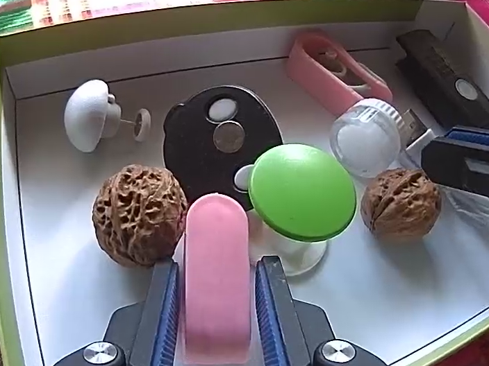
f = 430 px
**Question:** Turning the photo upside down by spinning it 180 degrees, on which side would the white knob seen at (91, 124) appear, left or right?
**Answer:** Right.

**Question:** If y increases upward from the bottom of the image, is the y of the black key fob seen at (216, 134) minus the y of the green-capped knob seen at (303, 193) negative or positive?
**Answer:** Positive.

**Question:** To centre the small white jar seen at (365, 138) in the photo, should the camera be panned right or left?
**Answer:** Right.

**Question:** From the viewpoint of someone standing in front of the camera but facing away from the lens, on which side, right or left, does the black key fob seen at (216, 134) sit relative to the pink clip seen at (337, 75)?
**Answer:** Left.

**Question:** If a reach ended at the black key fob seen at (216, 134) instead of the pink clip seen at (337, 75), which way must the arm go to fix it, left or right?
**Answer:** Right.

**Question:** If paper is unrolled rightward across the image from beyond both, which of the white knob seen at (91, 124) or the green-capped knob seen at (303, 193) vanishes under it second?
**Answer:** The green-capped knob.

